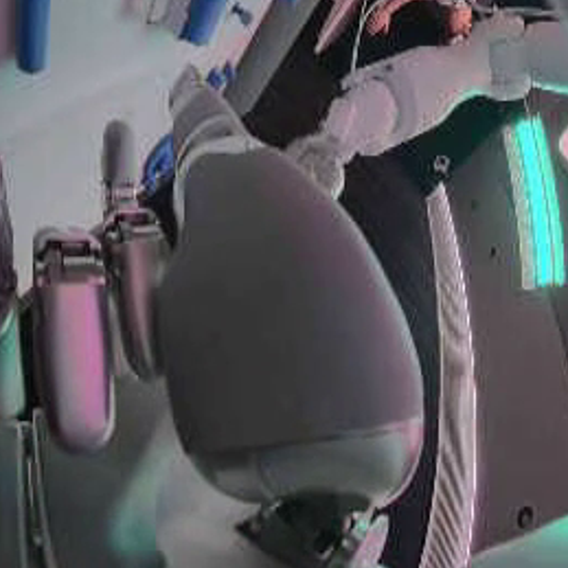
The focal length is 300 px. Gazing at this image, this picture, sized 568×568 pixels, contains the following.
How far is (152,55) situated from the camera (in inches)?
6.82

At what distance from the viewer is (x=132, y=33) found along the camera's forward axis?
0.137 metres

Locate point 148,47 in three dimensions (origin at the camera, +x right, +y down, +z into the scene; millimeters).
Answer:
(-89, -133, 161)

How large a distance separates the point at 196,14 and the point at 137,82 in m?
0.067

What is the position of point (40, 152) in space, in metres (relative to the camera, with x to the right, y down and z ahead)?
(-0.147, -0.061, 0.129)

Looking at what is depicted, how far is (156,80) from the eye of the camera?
20.4cm

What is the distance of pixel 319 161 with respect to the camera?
41.5 cm

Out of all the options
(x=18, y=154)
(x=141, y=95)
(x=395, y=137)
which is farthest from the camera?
(x=395, y=137)

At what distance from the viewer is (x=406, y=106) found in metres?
0.412

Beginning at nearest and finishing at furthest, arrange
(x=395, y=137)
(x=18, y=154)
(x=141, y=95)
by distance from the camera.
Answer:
1. (x=18, y=154)
2. (x=141, y=95)
3. (x=395, y=137)

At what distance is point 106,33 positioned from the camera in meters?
0.117

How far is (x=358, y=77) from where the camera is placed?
0.412 m

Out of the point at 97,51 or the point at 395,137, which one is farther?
the point at 395,137

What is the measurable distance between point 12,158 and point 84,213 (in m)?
0.152

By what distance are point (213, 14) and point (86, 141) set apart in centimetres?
12.1

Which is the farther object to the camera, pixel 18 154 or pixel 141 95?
pixel 141 95

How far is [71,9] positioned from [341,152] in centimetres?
38.5

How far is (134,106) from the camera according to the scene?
0.665 ft

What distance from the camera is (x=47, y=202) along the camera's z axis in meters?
0.171

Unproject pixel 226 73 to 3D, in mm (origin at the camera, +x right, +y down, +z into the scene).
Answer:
(-60, -204, 315)

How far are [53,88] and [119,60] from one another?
0.173 ft

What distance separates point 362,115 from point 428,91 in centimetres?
12.2
